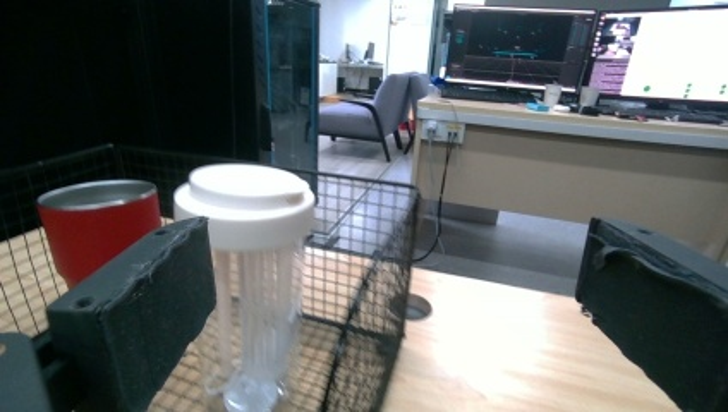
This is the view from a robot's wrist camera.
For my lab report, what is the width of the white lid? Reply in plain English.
The white lid measures 8.1 centimetres across.

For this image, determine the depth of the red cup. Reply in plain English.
The red cup sits 28.4 centimetres from the camera.

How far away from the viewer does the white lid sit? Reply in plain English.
The camera sees the white lid at a depth of 21.4 centimetres.

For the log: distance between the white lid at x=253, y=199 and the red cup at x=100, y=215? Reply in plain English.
The red cup at x=100, y=215 lies at a distance from the white lid at x=253, y=199 of about 15.5 centimetres.

